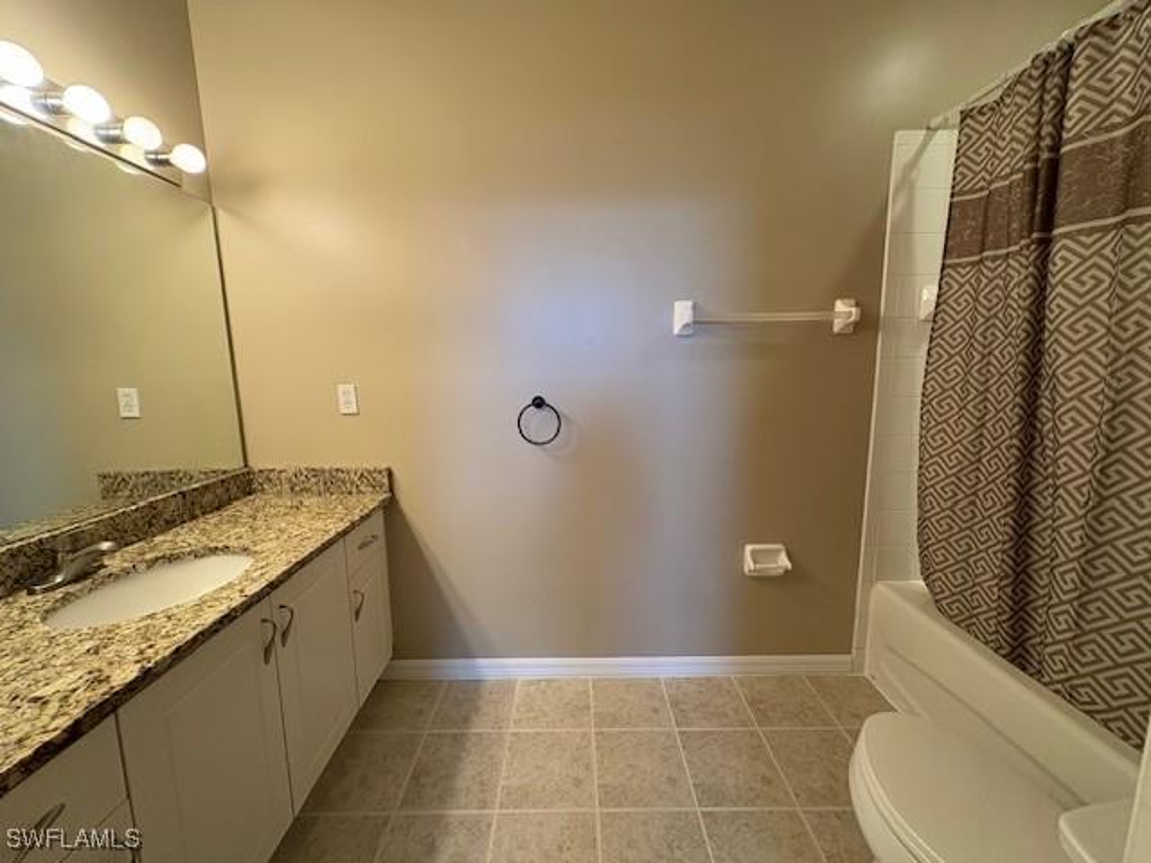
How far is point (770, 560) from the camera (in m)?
1.761
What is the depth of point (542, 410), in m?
1.698
